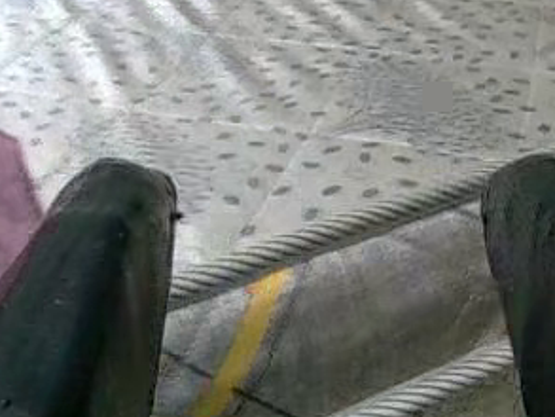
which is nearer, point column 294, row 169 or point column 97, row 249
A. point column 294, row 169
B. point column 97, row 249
B
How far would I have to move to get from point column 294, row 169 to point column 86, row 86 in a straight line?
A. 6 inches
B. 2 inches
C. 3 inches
A
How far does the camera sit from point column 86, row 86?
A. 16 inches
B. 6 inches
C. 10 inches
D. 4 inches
A
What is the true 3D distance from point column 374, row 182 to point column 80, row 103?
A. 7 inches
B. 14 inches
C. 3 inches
A
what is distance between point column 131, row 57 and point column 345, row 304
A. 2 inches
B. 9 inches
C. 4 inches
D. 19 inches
B
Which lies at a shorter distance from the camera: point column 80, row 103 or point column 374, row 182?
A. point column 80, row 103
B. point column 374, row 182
B
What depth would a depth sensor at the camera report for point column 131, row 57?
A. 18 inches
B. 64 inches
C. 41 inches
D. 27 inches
A
